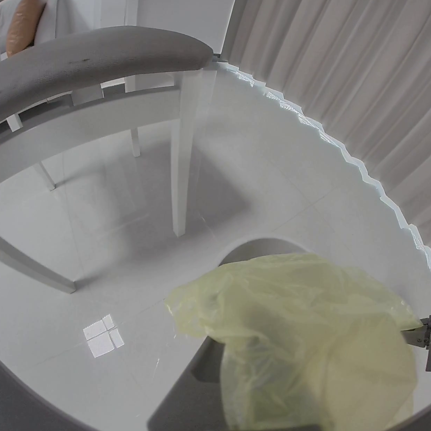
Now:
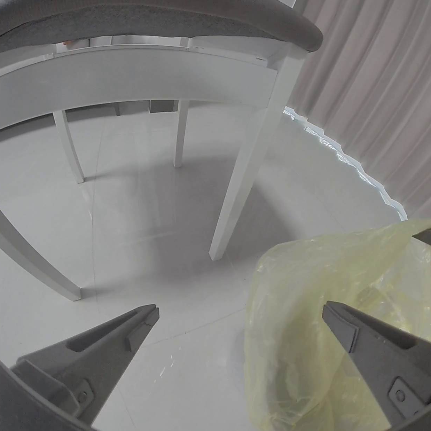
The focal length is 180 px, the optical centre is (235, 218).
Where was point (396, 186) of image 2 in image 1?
[356, 144]
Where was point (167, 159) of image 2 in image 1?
[127, 150]
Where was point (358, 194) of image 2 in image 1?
[317, 155]
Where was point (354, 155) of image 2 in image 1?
[314, 117]
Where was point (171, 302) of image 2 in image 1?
[152, 278]
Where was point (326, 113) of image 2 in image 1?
[284, 77]
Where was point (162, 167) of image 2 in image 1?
[123, 158]
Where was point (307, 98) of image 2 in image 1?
[263, 64]
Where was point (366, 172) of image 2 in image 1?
[327, 132]
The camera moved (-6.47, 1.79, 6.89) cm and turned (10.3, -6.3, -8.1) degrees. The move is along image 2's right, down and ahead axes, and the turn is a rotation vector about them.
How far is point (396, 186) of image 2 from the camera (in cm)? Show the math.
Same point in image 1: (356, 144)
Lens distortion: too large to triangulate
Estimated depth ≈ 91.0 cm
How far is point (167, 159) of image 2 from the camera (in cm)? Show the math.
Same point in image 1: (127, 150)
Lens distortion: too large to triangulate
Estimated depth ≈ 62.7 cm
